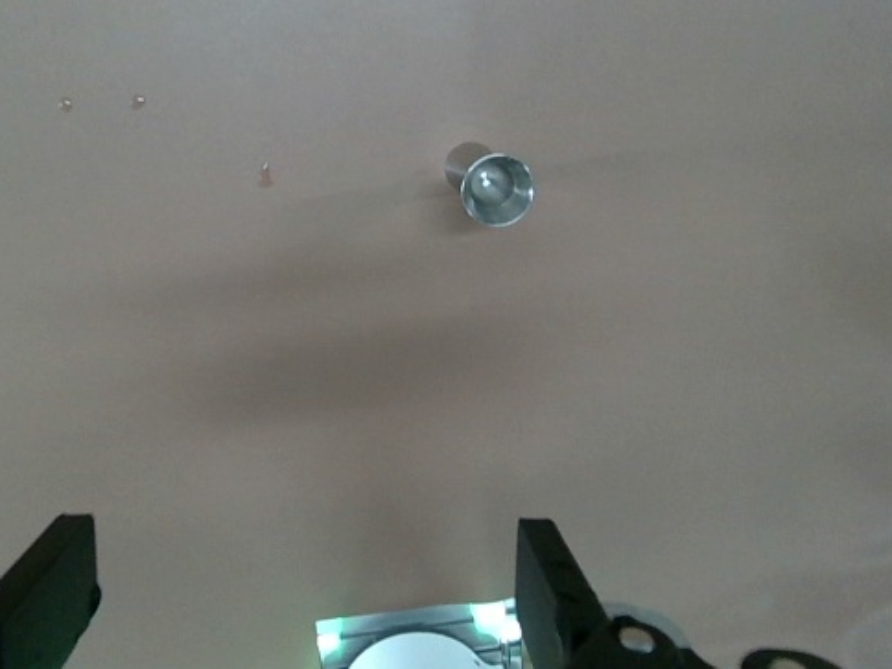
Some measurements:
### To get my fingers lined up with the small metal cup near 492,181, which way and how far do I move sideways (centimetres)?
Roughly 11.9 cm to the right for the small metal cup near 492,181.

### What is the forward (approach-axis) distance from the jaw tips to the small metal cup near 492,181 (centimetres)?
Approximately 41.5 cm.

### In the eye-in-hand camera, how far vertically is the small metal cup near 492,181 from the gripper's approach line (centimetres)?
Approximately 8.8 cm up.

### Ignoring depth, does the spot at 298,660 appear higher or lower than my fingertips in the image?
The spot at 298,660 is lower in the image.

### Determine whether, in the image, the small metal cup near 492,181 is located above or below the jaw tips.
In the image, the small metal cup near 492,181 is above the jaw tips.

